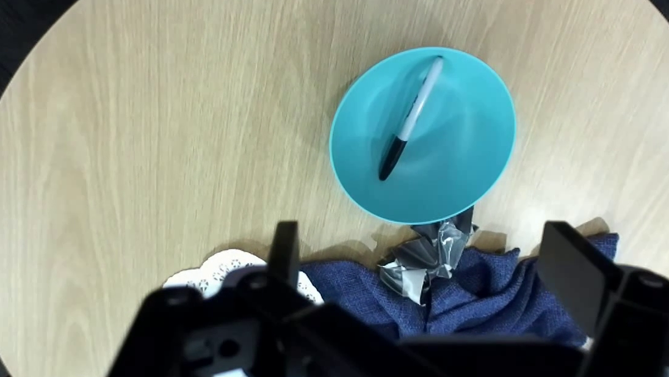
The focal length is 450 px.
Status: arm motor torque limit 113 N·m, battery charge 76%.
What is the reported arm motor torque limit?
The reported arm motor torque limit is 113 N·m.

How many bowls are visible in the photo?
There is one bowl visible.

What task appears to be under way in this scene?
A gripper appears to be handling or sorting items on a table, although the exact task is not certain.

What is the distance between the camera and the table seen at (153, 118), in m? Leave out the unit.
0.438

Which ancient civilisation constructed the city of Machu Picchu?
Machu Picchu was constructed by the Inca civilisation.

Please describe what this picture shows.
The picture shows a light wooden table seen from above, with a turquoise bowl containing a marker, a dark blue cloth, a crumpled silvery and black item, and a white lacy item near the dark jaws of a gripper.

